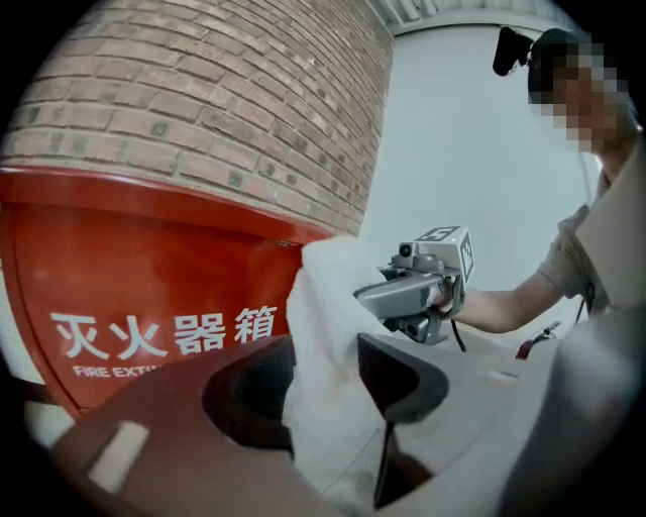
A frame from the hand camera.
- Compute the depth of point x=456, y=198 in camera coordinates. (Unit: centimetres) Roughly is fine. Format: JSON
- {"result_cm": 51}
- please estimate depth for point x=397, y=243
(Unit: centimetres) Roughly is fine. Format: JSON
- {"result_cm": 66}
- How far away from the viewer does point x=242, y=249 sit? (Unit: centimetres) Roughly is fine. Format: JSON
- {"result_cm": 12}
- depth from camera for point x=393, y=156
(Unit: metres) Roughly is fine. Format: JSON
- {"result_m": 0.66}
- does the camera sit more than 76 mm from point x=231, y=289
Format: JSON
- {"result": true}
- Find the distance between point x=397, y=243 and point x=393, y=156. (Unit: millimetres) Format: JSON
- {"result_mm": 470}
